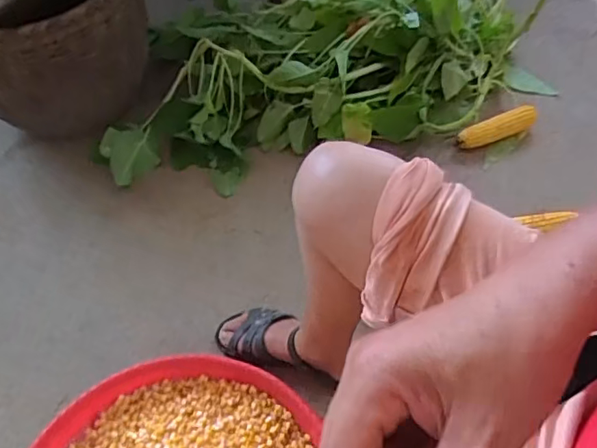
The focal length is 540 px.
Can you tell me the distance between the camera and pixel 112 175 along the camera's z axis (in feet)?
3.568

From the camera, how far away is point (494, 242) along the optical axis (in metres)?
0.442

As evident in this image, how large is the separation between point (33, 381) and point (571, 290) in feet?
2.928

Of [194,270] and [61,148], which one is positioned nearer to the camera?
[194,270]

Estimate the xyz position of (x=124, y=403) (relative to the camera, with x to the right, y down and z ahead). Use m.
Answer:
(-0.269, 0.277, 0.834)

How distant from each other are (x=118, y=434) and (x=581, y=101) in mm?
1153

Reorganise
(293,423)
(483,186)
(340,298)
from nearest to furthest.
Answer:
(340,298) → (293,423) → (483,186)

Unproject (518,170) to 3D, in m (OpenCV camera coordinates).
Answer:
(0.459, -0.112, 1.124)

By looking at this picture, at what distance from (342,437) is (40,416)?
79.5 centimetres

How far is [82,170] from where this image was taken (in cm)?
111.1

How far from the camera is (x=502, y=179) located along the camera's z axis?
1.123 m

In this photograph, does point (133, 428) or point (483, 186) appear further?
point (483, 186)

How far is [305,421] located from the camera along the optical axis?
78.6 centimetres

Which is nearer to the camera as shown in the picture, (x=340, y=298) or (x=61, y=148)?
(x=340, y=298)

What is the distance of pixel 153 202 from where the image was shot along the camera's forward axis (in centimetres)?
107.5

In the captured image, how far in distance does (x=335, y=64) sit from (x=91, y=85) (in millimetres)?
493

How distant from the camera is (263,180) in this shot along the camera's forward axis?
108.6cm

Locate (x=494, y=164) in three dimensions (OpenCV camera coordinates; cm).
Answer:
(40.9, -12.5, 112.4)

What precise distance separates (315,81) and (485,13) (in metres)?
0.500

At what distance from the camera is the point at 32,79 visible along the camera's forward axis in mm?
979

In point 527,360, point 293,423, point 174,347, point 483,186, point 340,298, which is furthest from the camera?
point 483,186

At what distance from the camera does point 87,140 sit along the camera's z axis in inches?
45.87

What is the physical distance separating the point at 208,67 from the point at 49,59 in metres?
0.326
